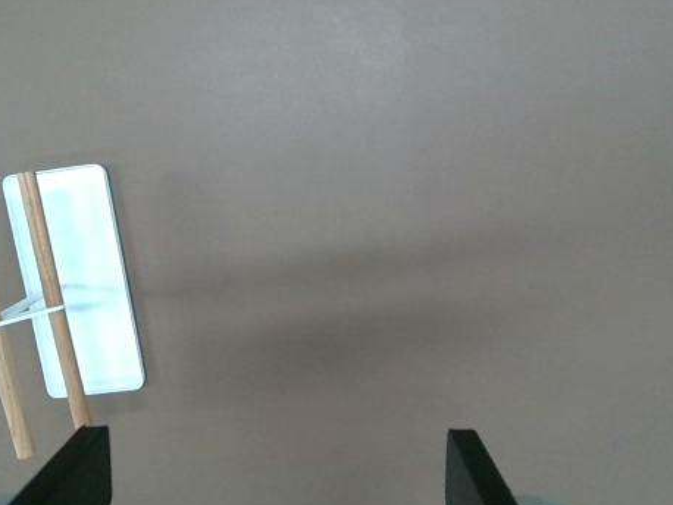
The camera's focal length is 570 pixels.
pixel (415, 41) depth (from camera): 485 mm
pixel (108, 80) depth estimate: 492 mm
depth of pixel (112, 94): 495 mm
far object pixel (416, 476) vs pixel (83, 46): pixel (416, 476)
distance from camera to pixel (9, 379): 458 mm
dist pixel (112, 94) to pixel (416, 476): 473 mm
